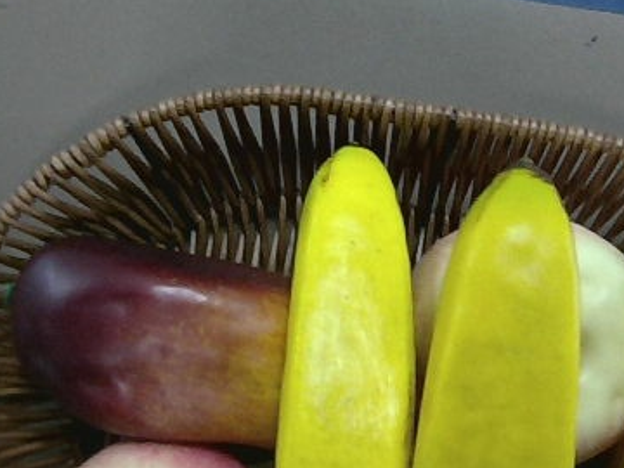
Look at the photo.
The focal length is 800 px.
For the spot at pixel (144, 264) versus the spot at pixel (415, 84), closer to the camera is the spot at pixel (144, 264).
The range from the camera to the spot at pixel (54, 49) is 31 cm.
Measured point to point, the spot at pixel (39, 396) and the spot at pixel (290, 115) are 14 cm apart.
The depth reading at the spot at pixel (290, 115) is 27 cm.
